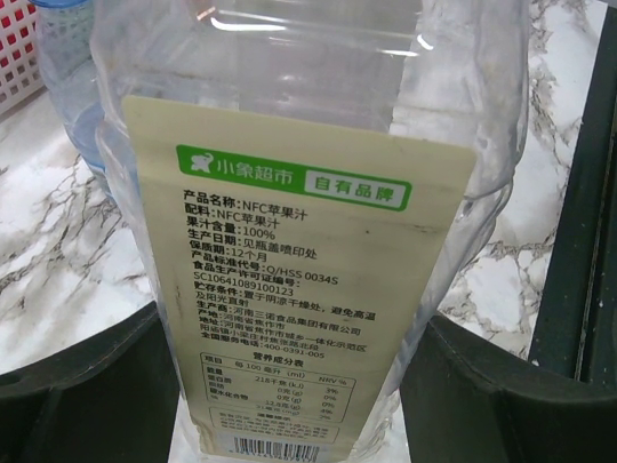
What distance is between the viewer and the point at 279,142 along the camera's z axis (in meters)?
0.064

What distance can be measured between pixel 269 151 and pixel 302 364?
0.056 meters

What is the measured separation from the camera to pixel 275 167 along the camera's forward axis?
0.067m

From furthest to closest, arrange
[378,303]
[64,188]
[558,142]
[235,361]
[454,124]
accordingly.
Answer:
[558,142] > [64,188] > [235,361] > [378,303] > [454,124]

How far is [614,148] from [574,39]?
0.165 metres

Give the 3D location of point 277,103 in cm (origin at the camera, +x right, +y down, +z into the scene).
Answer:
(-0.4, -1.8, 6.2)

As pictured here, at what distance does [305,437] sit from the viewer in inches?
5.23

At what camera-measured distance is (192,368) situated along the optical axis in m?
0.111

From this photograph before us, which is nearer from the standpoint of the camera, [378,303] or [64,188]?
[378,303]

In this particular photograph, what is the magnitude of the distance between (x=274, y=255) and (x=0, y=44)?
1.083 ft

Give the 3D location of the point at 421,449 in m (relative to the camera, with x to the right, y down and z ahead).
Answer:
(0.027, 0.053, 0.107)

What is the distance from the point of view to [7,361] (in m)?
0.247

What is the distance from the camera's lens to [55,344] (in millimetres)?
254

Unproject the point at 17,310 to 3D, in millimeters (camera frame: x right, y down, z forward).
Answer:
(-173, 47, 264)

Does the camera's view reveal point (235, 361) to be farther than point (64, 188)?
No

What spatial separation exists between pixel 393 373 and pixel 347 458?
61 mm

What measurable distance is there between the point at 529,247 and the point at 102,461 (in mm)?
317

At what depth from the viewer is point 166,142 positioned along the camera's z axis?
0.067 metres

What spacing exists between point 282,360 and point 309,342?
0.010 meters

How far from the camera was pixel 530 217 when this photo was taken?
1.118 feet

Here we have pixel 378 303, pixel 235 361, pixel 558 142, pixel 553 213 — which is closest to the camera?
pixel 378 303

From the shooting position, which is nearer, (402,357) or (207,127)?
(207,127)

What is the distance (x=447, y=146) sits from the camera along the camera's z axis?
6.2cm
